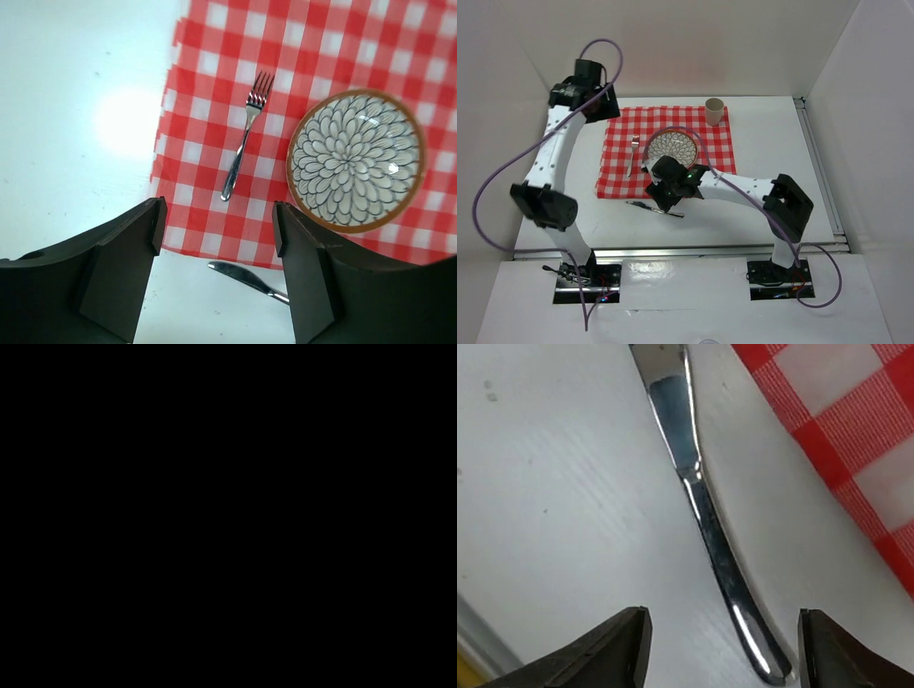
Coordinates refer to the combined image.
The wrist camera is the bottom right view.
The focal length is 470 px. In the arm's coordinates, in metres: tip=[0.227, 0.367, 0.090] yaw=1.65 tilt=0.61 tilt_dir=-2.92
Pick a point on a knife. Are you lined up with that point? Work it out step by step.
Knife: at (689, 469)
Where the gripper would land if it went straight down: (743, 564)
Offset right in the picture ~ -0.023 m
Offset up in the picture ~ 0.042 m
Picture right, in the arm's axes = (cos(yaw), sin(yaw)) = (cos(1.65), sin(1.65)) = (-0.079, 0.997)
Picture up, in the arm's axes = (-sin(yaw), cos(yaw)) = (-0.997, -0.079)
Move = offset right * picture right + offset up * picture up = -0.023 * (-0.079, 0.997) + 0.042 * (-0.997, -0.079) = (-0.040, -0.026) m
New position = tip + move = (0.227, 0.367) + (-0.040, -0.026) = (0.187, 0.341) m
Distance to move = sqrt((-0.040)**2 + (-0.026)**2) = 0.048 m
Lined up (within 0.02 m)? 0.048 >= 0.02, so no
